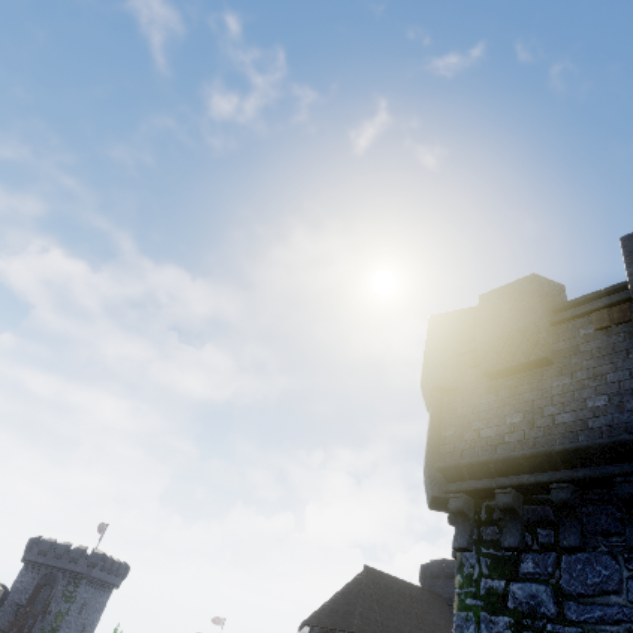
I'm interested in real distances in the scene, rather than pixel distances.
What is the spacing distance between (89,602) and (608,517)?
88833 millimetres

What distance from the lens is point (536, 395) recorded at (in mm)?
8244

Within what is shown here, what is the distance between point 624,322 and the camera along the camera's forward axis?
24.5 feet

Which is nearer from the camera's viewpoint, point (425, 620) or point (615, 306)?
point (615, 306)

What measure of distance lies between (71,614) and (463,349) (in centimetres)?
8410

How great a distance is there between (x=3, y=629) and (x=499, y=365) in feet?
291

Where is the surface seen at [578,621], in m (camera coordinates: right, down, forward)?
(3.58, 4.08, 6.66)

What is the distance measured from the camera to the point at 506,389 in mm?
8835

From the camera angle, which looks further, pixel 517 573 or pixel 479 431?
pixel 479 431

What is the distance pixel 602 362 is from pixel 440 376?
329 cm

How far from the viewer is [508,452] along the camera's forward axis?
8.14 metres

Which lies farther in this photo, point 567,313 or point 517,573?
point 567,313

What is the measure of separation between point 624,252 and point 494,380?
10.9 feet

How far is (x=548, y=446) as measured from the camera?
7.58 metres

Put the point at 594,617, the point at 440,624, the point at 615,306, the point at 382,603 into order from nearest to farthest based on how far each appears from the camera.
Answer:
1. the point at 594,617
2. the point at 615,306
3. the point at 382,603
4. the point at 440,624

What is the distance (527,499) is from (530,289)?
3.67 m

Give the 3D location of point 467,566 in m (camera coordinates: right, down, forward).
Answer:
(2.61, 4.16, 8.41)

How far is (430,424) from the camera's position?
385 inches

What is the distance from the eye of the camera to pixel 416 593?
169ft

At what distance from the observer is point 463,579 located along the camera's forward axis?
27.6 feet

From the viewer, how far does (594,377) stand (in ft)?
24.6

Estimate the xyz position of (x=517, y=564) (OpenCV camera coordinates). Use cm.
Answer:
(318, 384, 770)

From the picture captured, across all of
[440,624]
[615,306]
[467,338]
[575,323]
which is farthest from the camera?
[440,624]
